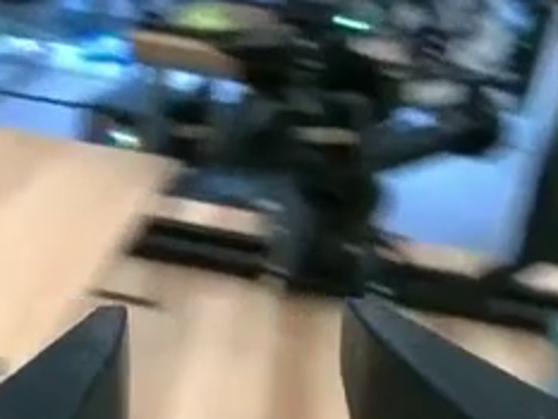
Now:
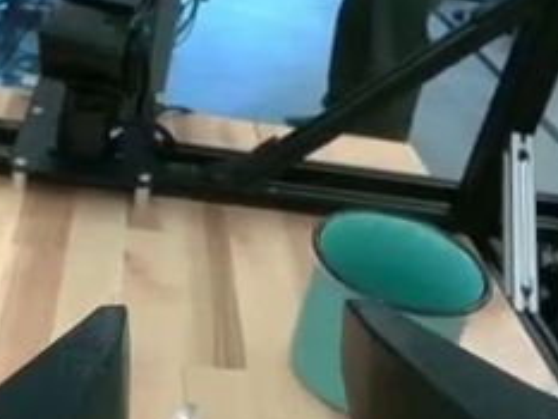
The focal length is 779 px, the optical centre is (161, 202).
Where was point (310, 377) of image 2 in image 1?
out of view
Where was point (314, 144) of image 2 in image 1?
[530, 272]
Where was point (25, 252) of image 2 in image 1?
[284, 341]
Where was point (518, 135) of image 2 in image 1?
out of view
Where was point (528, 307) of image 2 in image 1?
out of view
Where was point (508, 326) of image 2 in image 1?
out of view
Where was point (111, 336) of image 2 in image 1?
on the gripper
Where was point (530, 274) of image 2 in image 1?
out of view
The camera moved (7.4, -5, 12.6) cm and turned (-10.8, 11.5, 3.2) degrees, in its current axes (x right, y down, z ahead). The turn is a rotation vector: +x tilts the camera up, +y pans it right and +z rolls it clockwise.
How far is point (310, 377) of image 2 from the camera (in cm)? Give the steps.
Match in image 1: out of view, so can't triangulate
Estimated depth ≈ 50.3 cm
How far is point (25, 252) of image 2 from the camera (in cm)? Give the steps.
Match in image 1: (284, 341)
Lens distortion: small
With the camera's turn undone = (284, 341) rotated by (10.8, -11.5, -3.2) degrees = (129, 189)
Disparity in x = 129 − 25 = 104 px
Pixels from centre = 129 − 161 = -32 px
Depth = (focal length × move right − pixels from centre × move ahead) / disparity = (779 × 7.4 − (-32) × 12.6) / 104 = (5764.6 − (-403.2)) / 104 = 6167.8 / 104 = 59.3 cm
